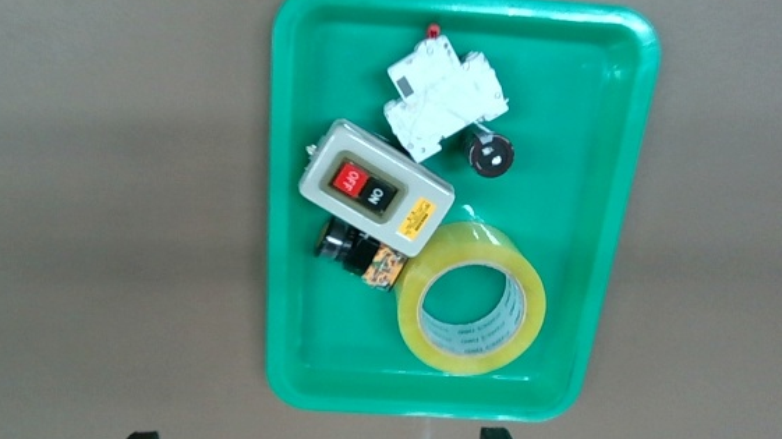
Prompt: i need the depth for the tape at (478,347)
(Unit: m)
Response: Around 0.426 metres.

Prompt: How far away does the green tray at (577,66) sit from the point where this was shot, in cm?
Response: It's 38.7 centimetres away.

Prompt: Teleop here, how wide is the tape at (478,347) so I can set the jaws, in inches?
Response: Something like 4.3 inches.

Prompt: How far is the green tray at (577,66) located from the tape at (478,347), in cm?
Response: About 22.3 centimetres apart.

